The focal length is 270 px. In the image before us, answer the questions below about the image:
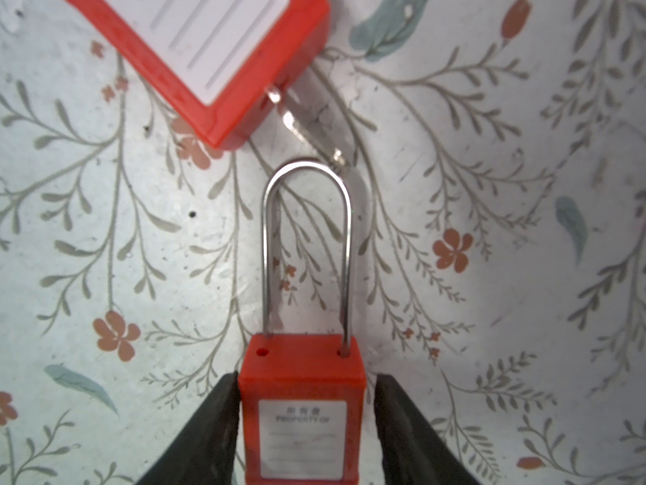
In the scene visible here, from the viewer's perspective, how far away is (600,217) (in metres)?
0.094

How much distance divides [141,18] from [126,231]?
2.30 inches

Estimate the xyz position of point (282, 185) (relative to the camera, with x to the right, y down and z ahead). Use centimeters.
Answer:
(-1.3, -1.7, 8.5)

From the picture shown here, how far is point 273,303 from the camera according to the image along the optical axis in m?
0.096

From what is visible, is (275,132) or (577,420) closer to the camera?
(275,132)

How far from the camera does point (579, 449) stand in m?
0.124

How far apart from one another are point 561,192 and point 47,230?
16.7 cm

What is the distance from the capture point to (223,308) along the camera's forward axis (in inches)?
3.78

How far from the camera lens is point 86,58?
0.234 feet

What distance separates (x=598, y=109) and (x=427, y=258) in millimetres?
63

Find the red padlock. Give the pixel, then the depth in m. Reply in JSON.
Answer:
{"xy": [301, 437], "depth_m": 0.077}

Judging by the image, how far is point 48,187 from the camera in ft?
0.264

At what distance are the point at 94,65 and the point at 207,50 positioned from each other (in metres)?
0.044

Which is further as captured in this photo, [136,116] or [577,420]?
[577,420]

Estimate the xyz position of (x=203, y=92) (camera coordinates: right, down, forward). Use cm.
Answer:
(-2.7, -3.1, 5.8)

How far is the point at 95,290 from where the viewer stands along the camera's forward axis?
0.300 ft

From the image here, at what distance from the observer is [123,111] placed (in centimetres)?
7.6

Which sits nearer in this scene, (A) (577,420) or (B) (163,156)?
(B) (163,156)
